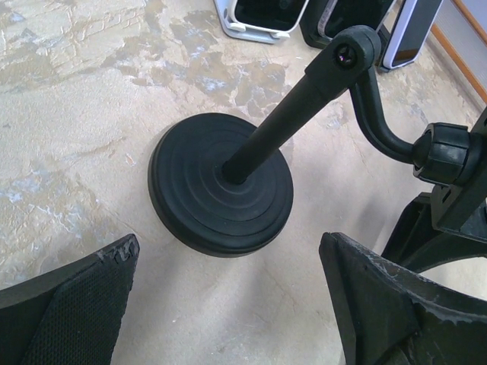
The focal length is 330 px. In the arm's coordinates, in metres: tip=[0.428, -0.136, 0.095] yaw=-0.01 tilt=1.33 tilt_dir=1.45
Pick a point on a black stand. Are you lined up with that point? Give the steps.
Black stand: at (221, 184)
Spot straight below the gripper: (189, 275)
Offset right in the picture: about 0.011 m
Offset up in the picture: about 0.060 m
Picture right, in the arm's axes = (cos(yaw), sin(yaw)) = (cos(-0.01), sin(-0.01)) = (1.000, -0.010)
Picture up, in the arm's axes = (-sin(yaw), cos(yaw)) = (0.010, 1.000)
Move = offset right * picture right + offset up * picture up = 0.011 * (1.000, -0.010) + 0.060 * (0.010, 1.000) = (0.012, 0.060) m
New position = tip + move = (0.428, -0.136) + (0.012, 0.060) = (0.440, -0.076) m
Distance to move = sqrt(0.012^2 + 0.060^2) = 0.061 m
Lined up (within 0.02 m)? 0.061 >= 0.02, so no
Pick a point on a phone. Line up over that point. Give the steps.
Phone: at (268, 15)
Spot straight below the gripper: (189, 275)
Offset right in the picture: about 0.042 m
Offset up in the picture: about 0.236 m
Picture right, in the arm's axes = (cos(yaw), sin(yaw)) = (cos(-0.01), sin(-0.01)) = (1.000, -0.010)
Picture up, in the arm's axes = (-sin(yaw), cos(yaw)) = (0.010, 1.000)
Move = offset right * picture right + offset up * picture up = 0.042 * (1.000, -0.010) + 0.236 * (0.010, 1.000) = (0.044, 0.236) m
New position = tip + move = (0.428, -0.136) + (0.044, 0.236) = (0.472, 0.100) m
Distance to move = sqrt(0.044^2 + 0.236^2) = 0.240 m
Already lined up (within 0.02 m)? 0.240 >= 0.02, so no
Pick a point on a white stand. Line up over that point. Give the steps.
White stand: at (236, 30)
Spot straight below the gripper: (189, 275)
Offset right in the picture: about 0.019 m
Offset up in the picture: about 0.228 m
Picture right, in the arm's axes = (cos(yaw), sin(yaw)) = (cos(-0.01), sin(-0.01)) = (1.000, -0.010)
Picture up, in the arm's axes = (-sin(yaw), cos(yaw)) = (0.010, 1.000)
Move = offset right * picture right + offset up * picture up = 0.019 * (1.000, -0.010) + 0.228 * (0.010, 1.000) = (0.021, 0.228) m
New position = tip + move = (0.428, -0.136) + (0.021, 0.228) = (0.449, 0.092) m
Distance to move = sqrt(0.021^2 + 0.228^2) = 0.229 m
Already lined up (within 0.02 m)? 0.229 >= 0.02, so no
